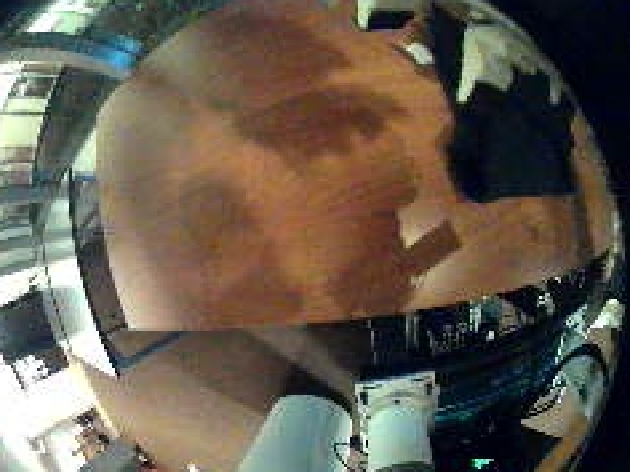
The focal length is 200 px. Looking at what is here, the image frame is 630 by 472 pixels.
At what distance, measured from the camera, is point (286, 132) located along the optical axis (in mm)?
226

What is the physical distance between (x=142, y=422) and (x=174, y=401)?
1759mm

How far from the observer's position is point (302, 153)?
223mm

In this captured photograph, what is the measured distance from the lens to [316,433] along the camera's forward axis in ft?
2.115

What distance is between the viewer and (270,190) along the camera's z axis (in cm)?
23.0

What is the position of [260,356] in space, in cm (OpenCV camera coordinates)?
(-31.8, 73.9, 105.2)

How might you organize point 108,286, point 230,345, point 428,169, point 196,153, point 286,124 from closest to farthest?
point 428,169
point 286,124
point 196,153
point 230,345
point 108,286

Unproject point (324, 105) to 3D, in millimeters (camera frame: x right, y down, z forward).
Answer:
(16, -151, 218)

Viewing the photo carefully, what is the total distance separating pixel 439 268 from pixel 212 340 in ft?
4.589

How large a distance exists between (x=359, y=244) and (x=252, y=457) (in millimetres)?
1031

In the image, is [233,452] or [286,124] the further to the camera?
[233,452]

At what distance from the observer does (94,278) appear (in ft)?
4.362

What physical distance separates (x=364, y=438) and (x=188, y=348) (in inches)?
58.73

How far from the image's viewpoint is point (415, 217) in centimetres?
20.6

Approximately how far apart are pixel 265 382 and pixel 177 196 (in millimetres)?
1302

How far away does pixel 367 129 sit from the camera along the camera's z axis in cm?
21.2

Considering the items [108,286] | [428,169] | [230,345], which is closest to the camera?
[428,169]

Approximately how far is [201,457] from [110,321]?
2182 millimetres

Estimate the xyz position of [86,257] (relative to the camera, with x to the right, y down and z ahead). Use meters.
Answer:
(-2.377, 0.072, 1.248)

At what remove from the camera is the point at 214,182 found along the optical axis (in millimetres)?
242

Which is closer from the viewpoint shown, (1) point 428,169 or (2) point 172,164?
(1) point 428,169

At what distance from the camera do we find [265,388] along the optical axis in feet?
3.450

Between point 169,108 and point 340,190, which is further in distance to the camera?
point 169,108
